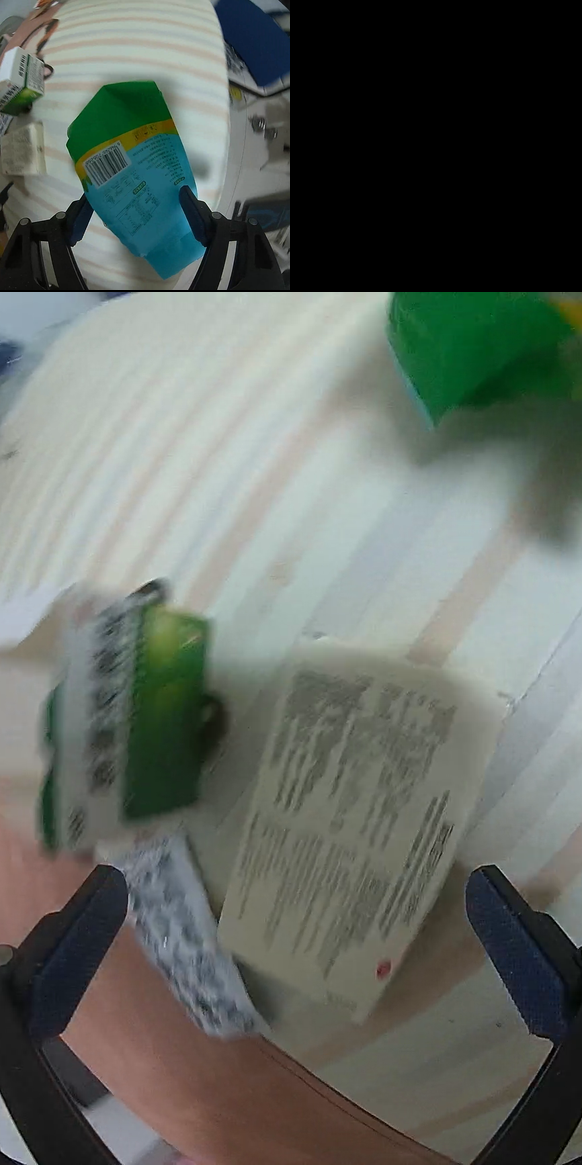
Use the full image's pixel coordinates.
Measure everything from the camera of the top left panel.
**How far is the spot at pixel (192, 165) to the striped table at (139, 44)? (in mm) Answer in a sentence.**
Taking depth into account, the spot at pixel (192, 165) and the striped table at (139, 44) are 176 millimeters apart.

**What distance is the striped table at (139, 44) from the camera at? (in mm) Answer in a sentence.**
Looking through the camera, the striped table at (139, 44) is about 161 millimeters away.

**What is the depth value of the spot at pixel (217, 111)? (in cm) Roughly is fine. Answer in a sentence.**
Seen from the camera, the spot at pixel (217, 111) lies at a depth of 15 centimeters.

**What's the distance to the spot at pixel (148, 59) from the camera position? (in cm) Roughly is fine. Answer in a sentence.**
Measured from the camera, the spot at pixel (148, 59) is 16 centimeters away.

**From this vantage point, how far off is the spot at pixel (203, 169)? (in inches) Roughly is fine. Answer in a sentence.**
The camera is separated from the spot at pixel (203, 169) by 6 inches.

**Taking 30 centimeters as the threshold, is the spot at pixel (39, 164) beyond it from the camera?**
no

